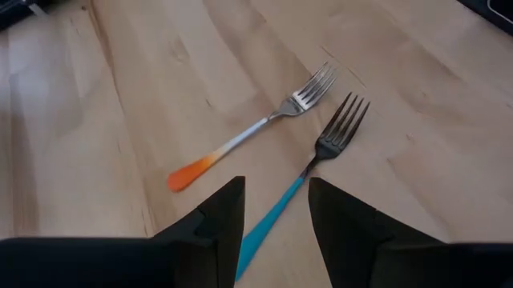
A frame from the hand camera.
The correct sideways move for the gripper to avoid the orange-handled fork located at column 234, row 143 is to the right.
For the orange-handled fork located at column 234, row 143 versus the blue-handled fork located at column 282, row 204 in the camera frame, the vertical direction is up.
